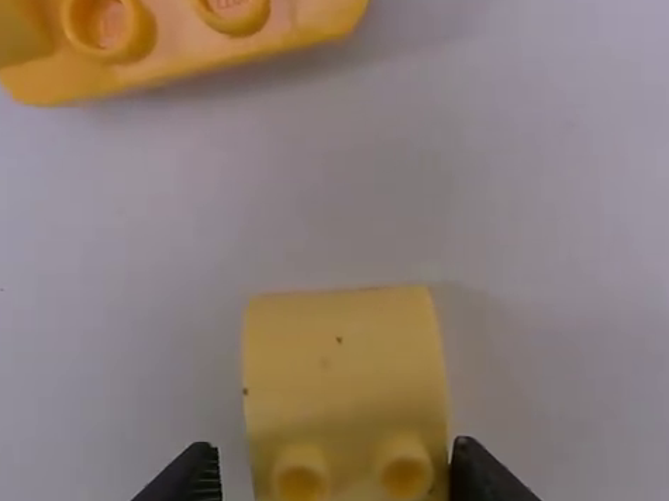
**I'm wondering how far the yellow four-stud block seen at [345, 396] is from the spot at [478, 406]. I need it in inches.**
Best guess: 1.3 in.

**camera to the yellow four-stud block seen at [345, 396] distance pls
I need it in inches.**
It's about 3.3 in away.

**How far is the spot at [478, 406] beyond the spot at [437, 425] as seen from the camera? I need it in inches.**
Approximately 0.8 in.

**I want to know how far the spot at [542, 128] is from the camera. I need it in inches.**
The spot at [542, 128] sits about 3.6 in away.

